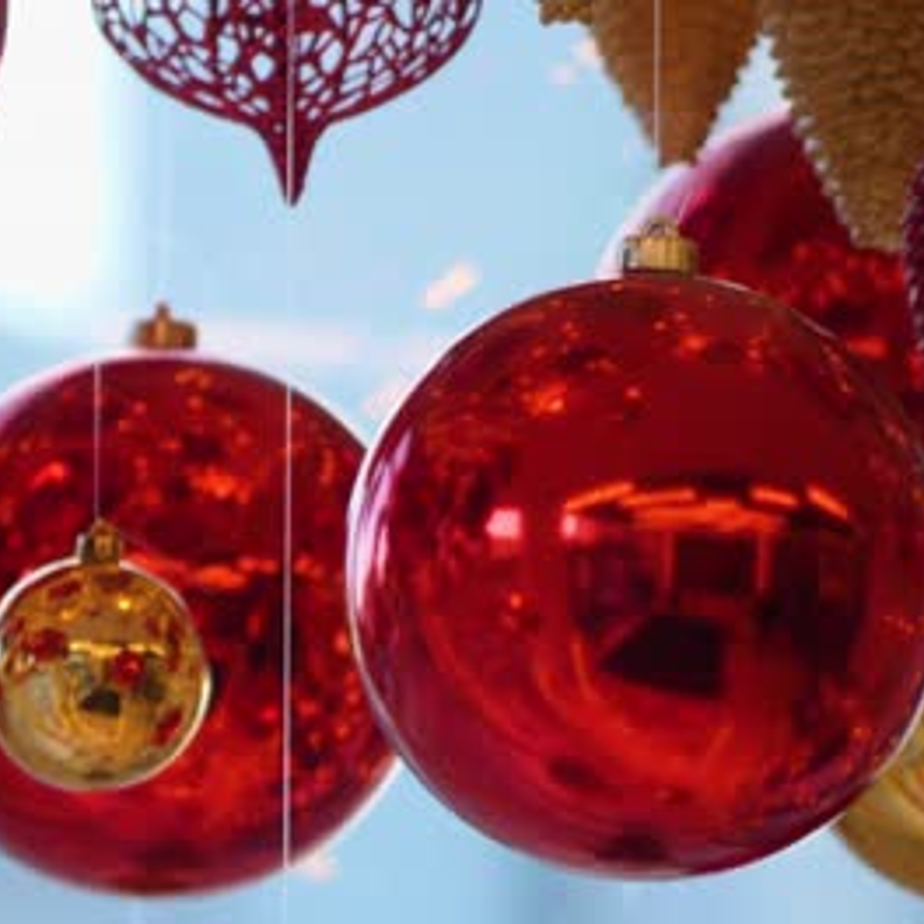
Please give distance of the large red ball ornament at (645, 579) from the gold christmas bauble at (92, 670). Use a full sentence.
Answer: The Euclidean distance from the large red ball ornament at (645, 579) to the gold christmas bauble at (92, 670) measures 48 cm.
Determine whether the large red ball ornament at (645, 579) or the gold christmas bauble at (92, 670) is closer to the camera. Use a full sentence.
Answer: Comparing the large red ball ornament at (645, 579) with the gold christmas bauble at (92, 670), the nearer to the camera is the large red ball ornament.
